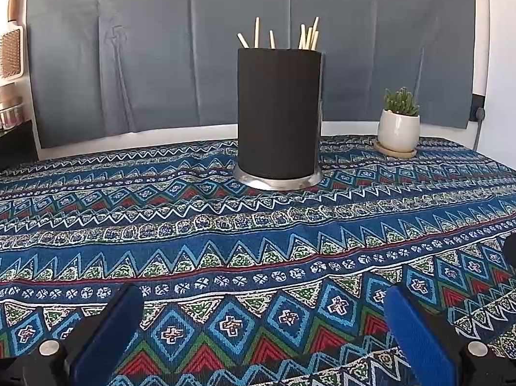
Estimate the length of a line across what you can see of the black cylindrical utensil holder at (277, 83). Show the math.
Actual span ≈ 9.7 cm
Edge pixels: (238, 118), (320, 120)
Span in pixels = √((320 − 238)² + (120 − 118)²) = 82 px
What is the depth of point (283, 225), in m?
0.281
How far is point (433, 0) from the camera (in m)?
0.562
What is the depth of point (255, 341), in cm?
16.3
